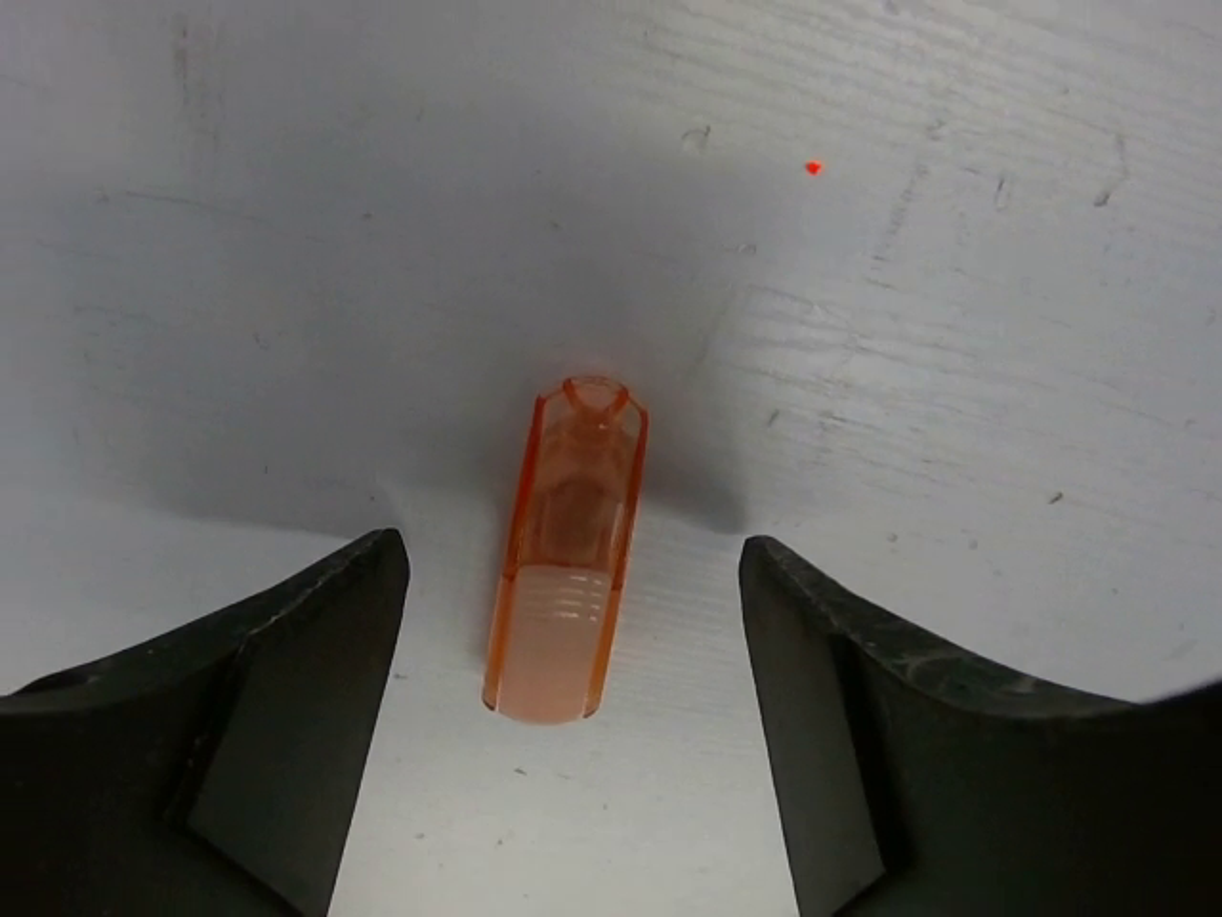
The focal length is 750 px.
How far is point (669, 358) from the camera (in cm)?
13.3
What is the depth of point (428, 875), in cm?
23.1
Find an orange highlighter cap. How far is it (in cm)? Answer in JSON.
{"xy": [579, 486], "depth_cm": 13.6}
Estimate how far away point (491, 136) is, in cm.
11.2
